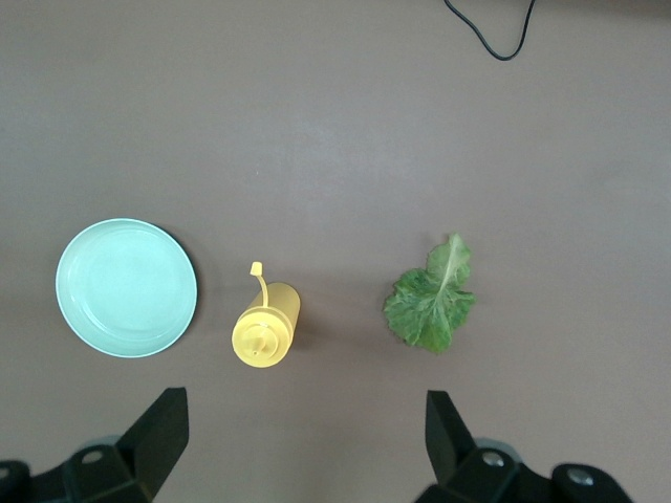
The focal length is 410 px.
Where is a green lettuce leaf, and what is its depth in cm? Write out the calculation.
Position in the image: (432, 305)
Opposite edges: (404, 341), (466, 246)
Apparent span = √((466 - 404)² + (341 - 246)²) = 113 px
True span ≈ 16.1 cm
Depth = focal length · true span / apparent span = 410 · 16.1 / 113 = 58.4 cm
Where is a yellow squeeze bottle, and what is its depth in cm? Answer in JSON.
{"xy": [264, 326], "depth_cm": 41.6}
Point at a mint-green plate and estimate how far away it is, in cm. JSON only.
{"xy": [125, 285], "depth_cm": 58.0}
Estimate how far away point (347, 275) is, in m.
0.584
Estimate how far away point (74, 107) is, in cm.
56.1
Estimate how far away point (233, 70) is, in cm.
55.5
